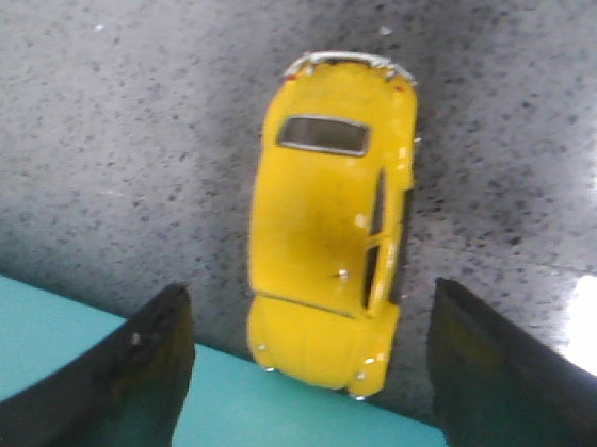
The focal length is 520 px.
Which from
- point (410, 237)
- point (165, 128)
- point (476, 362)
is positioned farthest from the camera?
point (165, 128)

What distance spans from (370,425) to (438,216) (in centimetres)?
6.8

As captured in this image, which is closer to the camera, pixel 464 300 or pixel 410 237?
pixel 464 300

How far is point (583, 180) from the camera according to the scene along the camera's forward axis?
143mm

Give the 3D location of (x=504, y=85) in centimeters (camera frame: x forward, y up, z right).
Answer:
(14.5, 3.8, 5.7)

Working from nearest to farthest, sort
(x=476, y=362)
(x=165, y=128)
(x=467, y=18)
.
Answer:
(x=476, y=362) < (x=467, y=18) < (x=165, y=128)

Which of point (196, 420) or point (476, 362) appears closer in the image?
point (476, 362)

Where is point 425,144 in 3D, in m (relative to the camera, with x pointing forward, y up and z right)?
(0.155, 0.024, 0.038)

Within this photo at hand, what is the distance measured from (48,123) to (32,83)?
17 mm

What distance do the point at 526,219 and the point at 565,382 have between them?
8.6cm

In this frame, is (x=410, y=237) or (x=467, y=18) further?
(x=410, y=237)

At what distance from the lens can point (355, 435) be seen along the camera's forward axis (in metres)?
0.161

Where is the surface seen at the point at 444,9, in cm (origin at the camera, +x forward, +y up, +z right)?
(14.5, 6.0, 4.1)

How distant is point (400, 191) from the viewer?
0.464 feet

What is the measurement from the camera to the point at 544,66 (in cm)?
14.0

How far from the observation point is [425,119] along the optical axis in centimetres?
15.4

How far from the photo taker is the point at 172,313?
0.101 meters

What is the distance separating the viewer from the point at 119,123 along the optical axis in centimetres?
19.5

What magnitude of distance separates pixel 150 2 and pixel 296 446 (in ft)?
0.492

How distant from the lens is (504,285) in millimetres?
157

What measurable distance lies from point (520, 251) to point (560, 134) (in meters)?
0.035

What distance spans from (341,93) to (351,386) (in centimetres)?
8.3

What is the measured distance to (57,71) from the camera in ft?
0.654
